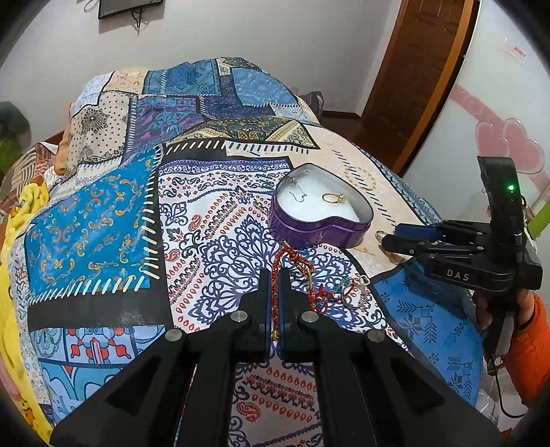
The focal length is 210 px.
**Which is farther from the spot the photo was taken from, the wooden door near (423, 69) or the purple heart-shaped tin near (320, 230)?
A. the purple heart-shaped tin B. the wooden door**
B. the wooden door

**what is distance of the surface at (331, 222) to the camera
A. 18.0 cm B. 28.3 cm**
A. 18.0 cm

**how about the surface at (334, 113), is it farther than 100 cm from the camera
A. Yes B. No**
A. Yes

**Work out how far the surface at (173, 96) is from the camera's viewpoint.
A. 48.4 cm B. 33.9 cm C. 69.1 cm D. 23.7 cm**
A. 48.4 cm

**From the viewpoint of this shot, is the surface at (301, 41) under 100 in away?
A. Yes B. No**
A. Yes

